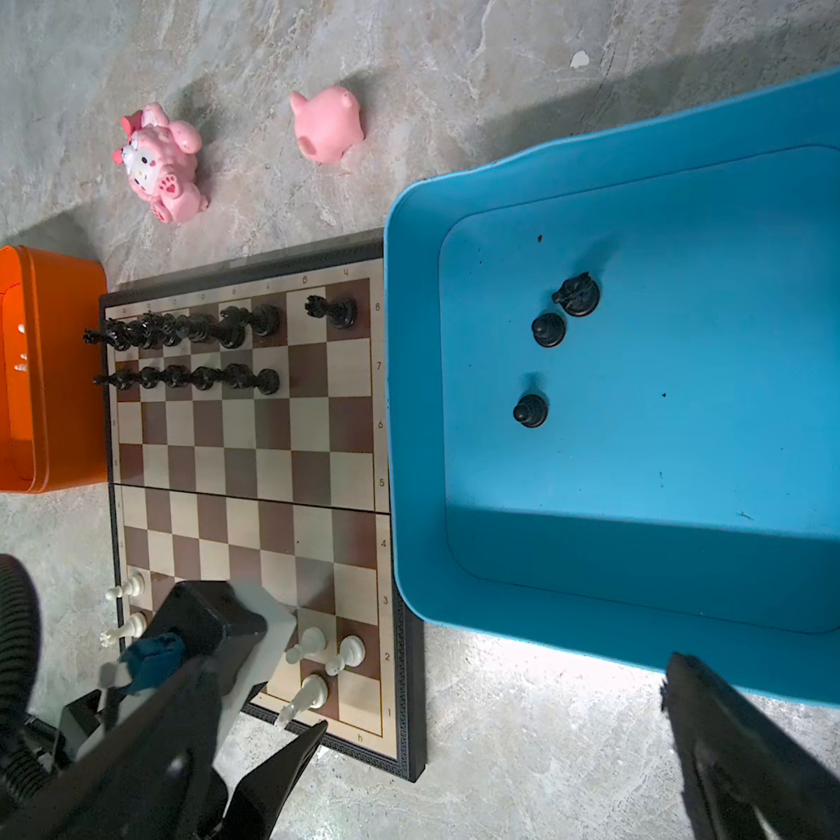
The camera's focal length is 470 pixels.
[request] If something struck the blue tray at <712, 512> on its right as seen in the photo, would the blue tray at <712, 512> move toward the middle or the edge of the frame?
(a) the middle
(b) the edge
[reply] (a) the middle
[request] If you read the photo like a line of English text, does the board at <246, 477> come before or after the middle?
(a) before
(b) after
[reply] (a) before
